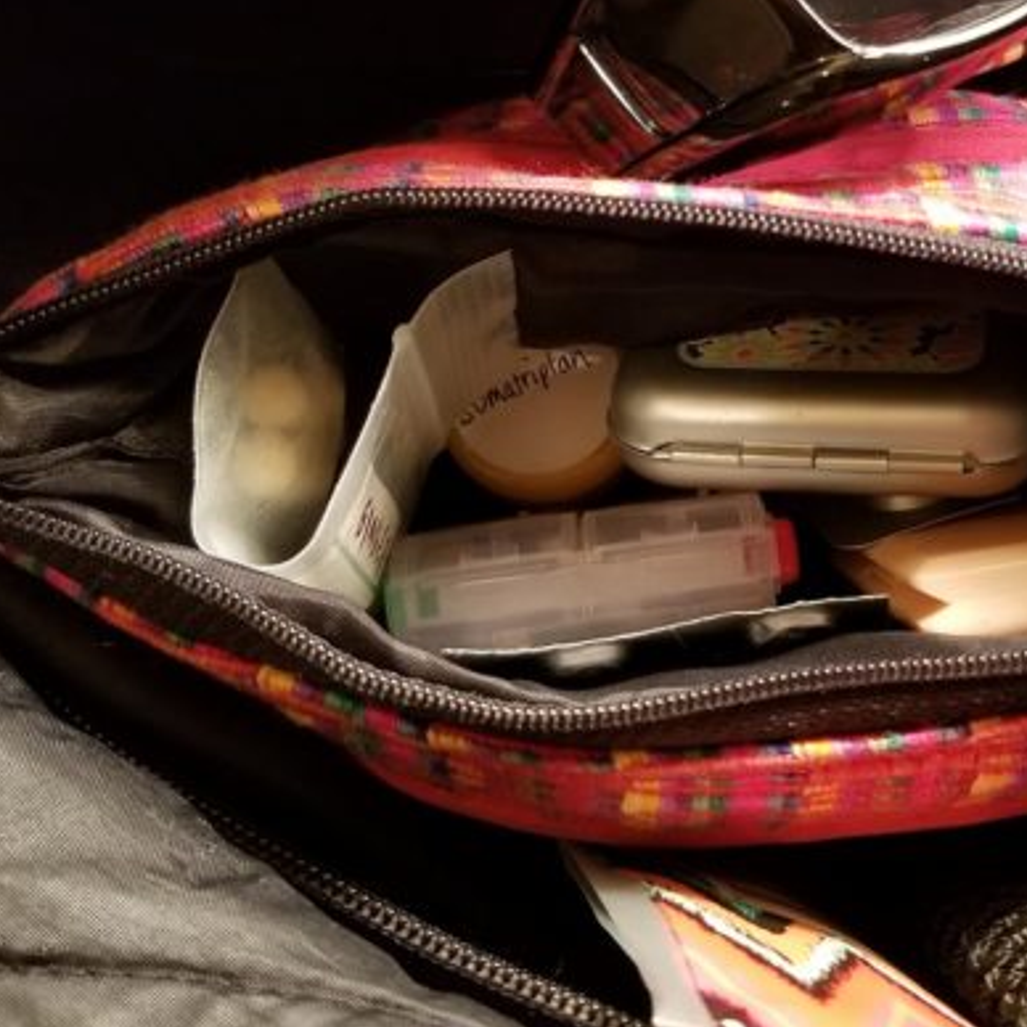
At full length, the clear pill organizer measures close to 55 mm.
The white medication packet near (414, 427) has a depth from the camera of 328 mm.
